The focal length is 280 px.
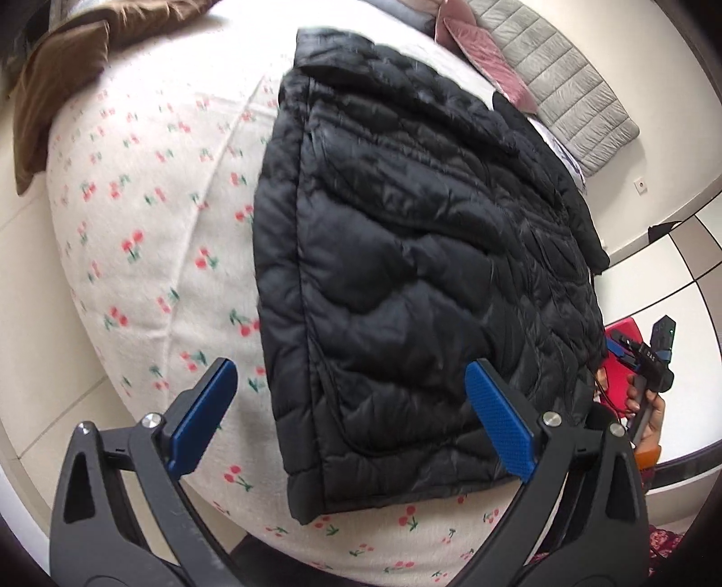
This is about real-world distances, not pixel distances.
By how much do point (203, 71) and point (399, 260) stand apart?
28.6cm

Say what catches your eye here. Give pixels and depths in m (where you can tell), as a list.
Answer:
- black quilted puffer jacket (405,253): 0.164 m
- brown cloth (58,76)

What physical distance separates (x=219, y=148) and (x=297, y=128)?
60mm

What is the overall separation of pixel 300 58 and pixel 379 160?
0.164 meters

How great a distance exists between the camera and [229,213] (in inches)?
5.96

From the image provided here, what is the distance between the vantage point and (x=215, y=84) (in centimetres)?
19.4

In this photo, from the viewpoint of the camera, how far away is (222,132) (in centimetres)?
17.3

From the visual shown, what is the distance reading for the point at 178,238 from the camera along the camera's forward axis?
0.131 m

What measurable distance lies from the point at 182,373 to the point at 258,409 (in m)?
0.040

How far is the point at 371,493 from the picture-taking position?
0.377 feet

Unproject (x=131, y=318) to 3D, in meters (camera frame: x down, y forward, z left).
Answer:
(0.015, 0.104, 0.107)

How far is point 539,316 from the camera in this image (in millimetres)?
227

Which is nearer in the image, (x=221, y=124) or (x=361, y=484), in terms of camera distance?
(x=361, y=484)

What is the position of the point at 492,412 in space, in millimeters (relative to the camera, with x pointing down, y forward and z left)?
(44, 82, -50)

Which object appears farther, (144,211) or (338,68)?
(338,68)

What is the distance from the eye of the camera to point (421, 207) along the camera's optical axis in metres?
0.183

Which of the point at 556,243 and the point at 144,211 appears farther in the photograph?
the point at 556,243

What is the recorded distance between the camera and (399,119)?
0.787 ft
